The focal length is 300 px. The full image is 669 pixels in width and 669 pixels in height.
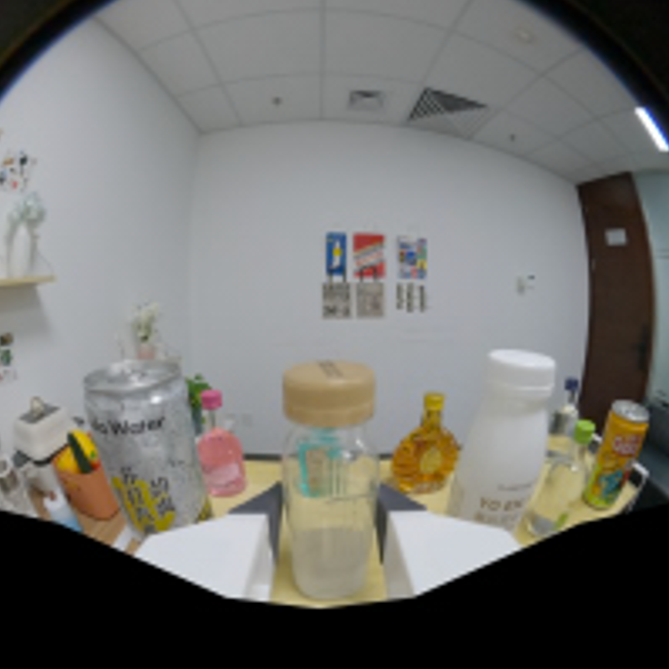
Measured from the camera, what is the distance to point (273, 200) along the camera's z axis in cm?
181.5

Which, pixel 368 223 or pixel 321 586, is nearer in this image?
pixel 321 586

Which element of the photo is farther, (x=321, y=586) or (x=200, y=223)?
(x=200, y=223)

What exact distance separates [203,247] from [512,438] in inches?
81.96

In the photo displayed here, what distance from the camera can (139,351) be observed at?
1.166 m

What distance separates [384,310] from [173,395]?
1.894 m

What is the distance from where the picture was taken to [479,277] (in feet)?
6.422

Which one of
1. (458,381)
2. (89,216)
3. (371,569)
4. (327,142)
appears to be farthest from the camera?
(458,381)

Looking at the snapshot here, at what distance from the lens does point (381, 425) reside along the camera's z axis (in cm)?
205.9

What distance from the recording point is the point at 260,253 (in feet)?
6.099

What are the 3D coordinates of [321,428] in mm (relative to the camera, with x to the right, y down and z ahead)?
(-4, 31, 93)

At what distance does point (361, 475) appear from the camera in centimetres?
9.8

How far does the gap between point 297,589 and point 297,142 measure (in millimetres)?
2254

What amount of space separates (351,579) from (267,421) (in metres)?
2.021

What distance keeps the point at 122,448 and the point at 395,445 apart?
2.218 m

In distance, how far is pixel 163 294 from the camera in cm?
148.5

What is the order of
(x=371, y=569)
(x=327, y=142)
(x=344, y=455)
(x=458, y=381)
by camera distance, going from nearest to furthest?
(x=344, y=455)
(x=371, y=569)
(x=327, y=142)
(x=458, y=381)

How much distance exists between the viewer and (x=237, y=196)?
179.5cm

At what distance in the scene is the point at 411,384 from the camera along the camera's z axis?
2031 millimetres

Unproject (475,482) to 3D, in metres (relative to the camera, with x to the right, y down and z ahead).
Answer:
(0.073, 0.074, 0.123)

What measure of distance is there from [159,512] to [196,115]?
228.3 centimetres

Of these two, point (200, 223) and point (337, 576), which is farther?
point (200, 223)

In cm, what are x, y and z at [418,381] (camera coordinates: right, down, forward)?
(60.4, 33.3, 203.0)
